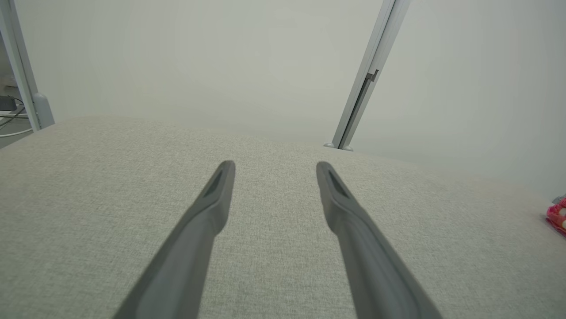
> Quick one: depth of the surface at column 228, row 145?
373 millimeters
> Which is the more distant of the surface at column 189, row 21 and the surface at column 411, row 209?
the surface at column 189, row 21
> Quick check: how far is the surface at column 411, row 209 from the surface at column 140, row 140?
419 millimeters
